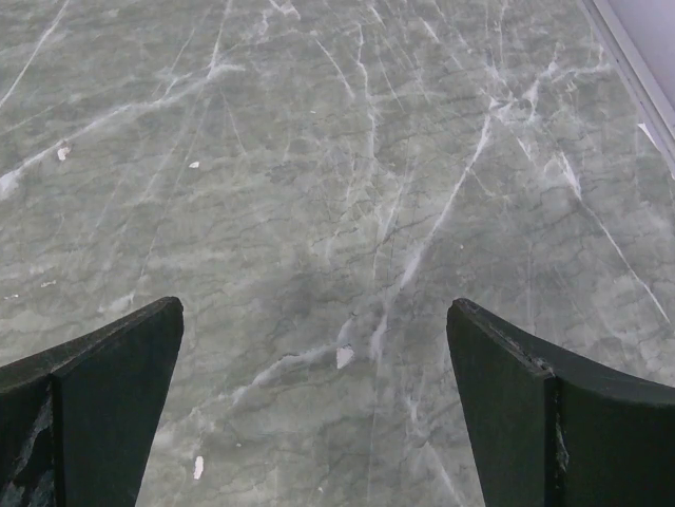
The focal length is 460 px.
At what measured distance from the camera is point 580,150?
0.263 m

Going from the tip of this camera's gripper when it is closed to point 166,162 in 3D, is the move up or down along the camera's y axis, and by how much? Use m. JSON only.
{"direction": "up", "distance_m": 0.069}

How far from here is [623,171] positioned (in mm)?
257

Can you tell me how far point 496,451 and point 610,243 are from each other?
6.82 inches

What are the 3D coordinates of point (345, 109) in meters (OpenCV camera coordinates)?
(0.005, -0.086, 0.274)

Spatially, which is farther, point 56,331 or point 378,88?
point 378,88

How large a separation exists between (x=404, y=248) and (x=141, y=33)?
0.230m

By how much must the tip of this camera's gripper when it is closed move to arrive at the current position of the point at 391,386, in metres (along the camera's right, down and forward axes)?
(0.031, 0.040, 0.052)

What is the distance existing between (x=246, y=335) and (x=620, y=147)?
23.5cm

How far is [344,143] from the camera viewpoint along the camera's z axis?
0.859 ft

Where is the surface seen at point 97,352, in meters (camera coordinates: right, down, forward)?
(-0.051, 0.021, 0.096)

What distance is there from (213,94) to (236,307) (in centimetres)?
14.0

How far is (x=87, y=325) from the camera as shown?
8.27 inches

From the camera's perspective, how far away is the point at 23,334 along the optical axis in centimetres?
20.8

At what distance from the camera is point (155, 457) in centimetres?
18.5

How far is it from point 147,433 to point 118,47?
0.270 meters

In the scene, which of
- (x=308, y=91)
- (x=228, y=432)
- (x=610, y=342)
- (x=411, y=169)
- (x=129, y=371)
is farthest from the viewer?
(x=308, y=91)

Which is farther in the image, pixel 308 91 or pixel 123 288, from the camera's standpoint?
pixel 308 91

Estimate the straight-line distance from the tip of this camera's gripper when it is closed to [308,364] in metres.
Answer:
0.063

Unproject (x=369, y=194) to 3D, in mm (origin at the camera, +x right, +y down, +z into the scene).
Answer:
(17, -31, 246)

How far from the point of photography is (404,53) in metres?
0.297

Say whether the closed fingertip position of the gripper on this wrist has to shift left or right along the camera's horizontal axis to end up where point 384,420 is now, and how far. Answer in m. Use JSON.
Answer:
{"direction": "right", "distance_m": 0.027}

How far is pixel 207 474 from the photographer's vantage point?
0.601 feet

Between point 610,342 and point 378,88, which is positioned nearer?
point 610,342

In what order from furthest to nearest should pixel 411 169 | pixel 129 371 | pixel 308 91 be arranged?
pixel 308 91
pixel 411 169
pixel 129 371

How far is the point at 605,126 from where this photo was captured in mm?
272
